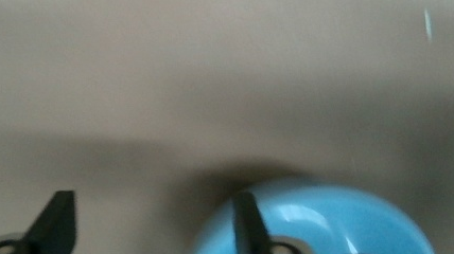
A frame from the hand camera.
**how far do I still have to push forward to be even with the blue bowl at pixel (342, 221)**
6.0 centimetres

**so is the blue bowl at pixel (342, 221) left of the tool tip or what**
no

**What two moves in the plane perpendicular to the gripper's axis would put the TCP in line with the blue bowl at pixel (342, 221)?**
right: 10.0 centimetres, down: 2.6 centimetres

